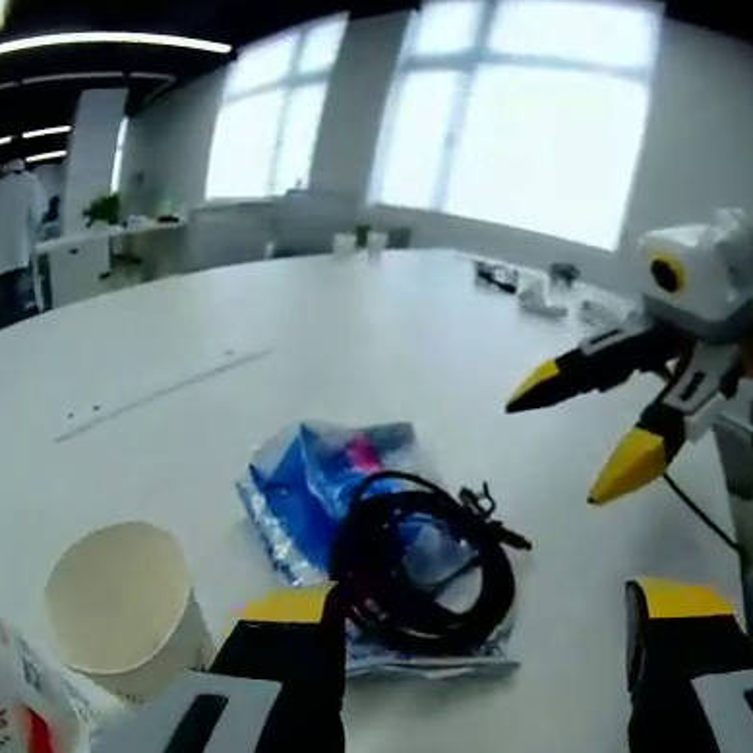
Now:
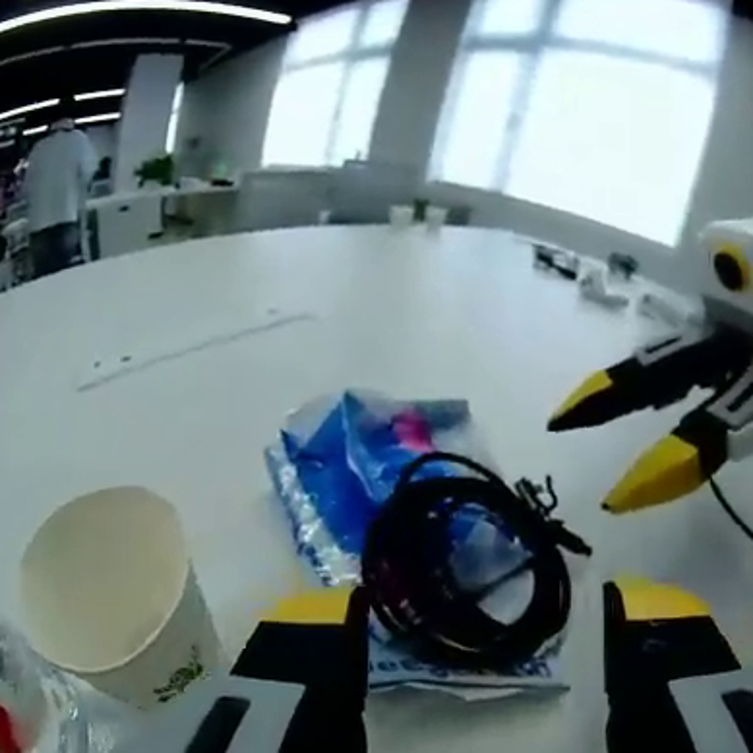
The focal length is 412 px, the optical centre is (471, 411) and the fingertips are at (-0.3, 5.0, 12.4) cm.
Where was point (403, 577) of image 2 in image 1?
[365, 581]
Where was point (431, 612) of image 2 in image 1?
[393, 608]
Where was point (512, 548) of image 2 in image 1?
[458, 549]
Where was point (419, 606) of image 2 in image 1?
[382, 604]
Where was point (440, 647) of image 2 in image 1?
[403, 636]
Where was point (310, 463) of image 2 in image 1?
[277, 491]
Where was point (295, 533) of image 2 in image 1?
[269, 553]
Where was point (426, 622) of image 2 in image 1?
[390, 617]
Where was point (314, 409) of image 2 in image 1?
[276, 443]
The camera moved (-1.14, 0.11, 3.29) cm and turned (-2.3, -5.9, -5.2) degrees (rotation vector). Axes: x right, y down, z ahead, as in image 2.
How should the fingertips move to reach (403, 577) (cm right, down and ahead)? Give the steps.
Same point in image 1: (365, 581)
Lens distortion: too large to triangulate
Depth ≈ 15.7 cm
Right of the camera ≈ -2.8 cm
Down from the camera ≈ 6.8 cm
Offset = (right, down, depth) - fingertips = (-2.8, 6.8, 15.7) - (-0.3, 5.0, 12.4) = (-2.5, 1.8, 3.3) cm
Would the fingertips close on that exact spot? no
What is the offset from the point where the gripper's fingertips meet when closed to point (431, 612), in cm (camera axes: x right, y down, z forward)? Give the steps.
Same point in image 1: (393, 608)
Lens distortion: noticeable, but triangulation still works here
Corrected for the turn = (393, 608) rotated by (2.3, 5.9, 5.2) degrees = (421, 579)
Disparity in y = 579 - 612 = -33 px
Pixels from centre = 579 - 411 = 168 px
Depth = (focal length × move down - pixels from centre × move ahead) / disparity = (412 × 0.11 - 168 × 3.29) / (-33) = (45.32 - 552.72) / (-33) = -507.4 / (-33) = 15.4 cm
Right of the camera ≈ -1.7 cm
Down from the camera ≈ 8.2 cm
Offset = (right, down, depth) - fingertips = (-1.7, 8.2, 15.4) - (-0.3, 5.0, 12.4) = (-1.4, 3.2, 3.0) cm
Would the fingertips close on that exact spot? no
